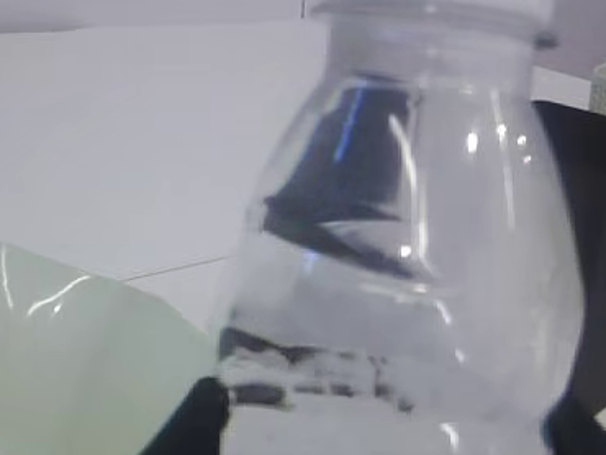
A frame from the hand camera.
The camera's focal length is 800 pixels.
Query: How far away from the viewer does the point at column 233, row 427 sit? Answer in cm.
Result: 8.7cm.
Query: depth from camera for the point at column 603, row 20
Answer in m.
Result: 1.199m.
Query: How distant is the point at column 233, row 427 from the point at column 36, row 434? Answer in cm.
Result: 18.7cm.
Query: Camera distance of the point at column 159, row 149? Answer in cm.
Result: 53.5cm.
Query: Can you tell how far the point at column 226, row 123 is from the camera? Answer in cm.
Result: 59.0cm.
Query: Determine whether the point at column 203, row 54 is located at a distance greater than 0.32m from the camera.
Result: Yes.
